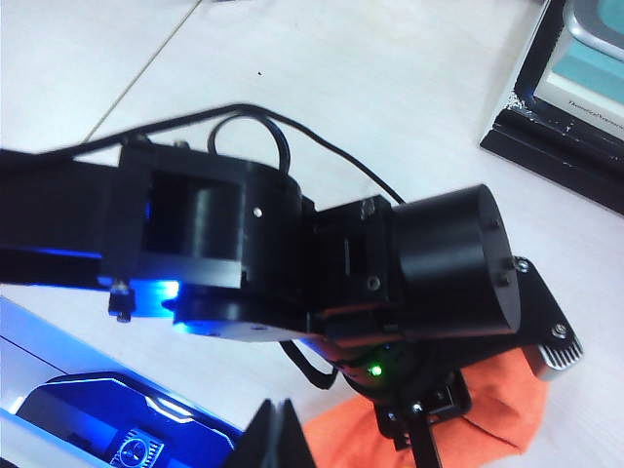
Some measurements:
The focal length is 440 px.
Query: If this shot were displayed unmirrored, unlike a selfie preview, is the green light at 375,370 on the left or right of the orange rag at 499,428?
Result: Left
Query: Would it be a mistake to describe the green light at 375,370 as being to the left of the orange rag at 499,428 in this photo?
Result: No
